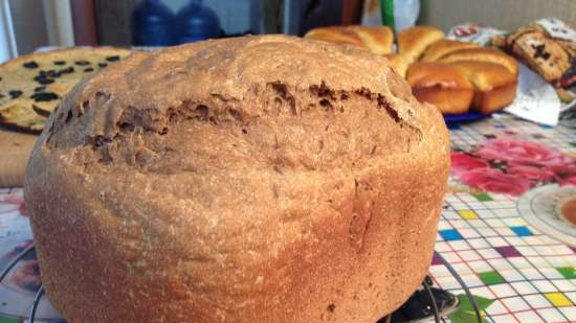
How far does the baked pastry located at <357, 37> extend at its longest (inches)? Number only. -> 4.3
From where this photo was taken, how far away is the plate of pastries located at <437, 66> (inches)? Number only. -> 36.7
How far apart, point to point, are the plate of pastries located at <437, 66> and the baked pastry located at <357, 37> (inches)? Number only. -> 5.3
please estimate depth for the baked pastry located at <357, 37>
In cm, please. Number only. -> 102.3
